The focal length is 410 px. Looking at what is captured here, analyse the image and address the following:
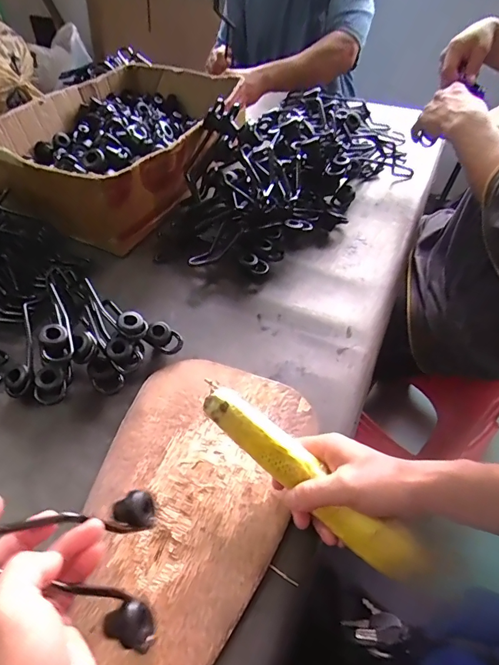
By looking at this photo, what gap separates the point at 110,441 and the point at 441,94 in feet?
2.511

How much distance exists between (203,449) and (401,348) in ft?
1.672

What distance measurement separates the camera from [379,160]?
800mm

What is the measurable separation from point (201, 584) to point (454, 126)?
75.8cm

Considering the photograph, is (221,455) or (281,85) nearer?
(221,455)

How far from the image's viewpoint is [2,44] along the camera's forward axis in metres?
1.771

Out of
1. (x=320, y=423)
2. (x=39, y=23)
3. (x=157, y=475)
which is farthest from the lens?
(x=39, y=23)

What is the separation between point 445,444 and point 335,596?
2.442 feet

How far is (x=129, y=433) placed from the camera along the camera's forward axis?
0.450m

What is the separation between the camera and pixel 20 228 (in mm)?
613

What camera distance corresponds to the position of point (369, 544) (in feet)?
1.152

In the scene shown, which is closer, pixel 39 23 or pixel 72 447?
pixel 72 447

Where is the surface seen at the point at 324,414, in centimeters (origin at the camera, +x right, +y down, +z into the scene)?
(8.8, 9.7, 48.9)

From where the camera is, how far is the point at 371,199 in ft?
2.617

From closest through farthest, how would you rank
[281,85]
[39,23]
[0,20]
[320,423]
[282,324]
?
[320,423]
[282,324]
[281,85]
[0,20]
[39,23]

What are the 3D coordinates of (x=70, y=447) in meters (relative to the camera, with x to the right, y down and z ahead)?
(-0.199, 0.128, 0.446)

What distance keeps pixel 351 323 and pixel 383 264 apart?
14.0 centimetres

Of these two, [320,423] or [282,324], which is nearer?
[320,423]

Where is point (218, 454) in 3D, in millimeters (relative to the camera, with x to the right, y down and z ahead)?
(-34, 131, 438)

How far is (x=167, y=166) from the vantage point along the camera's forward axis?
64.9 cm

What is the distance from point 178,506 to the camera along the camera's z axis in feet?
1.309

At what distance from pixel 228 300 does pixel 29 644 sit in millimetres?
471

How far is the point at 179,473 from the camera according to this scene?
0.420 metres
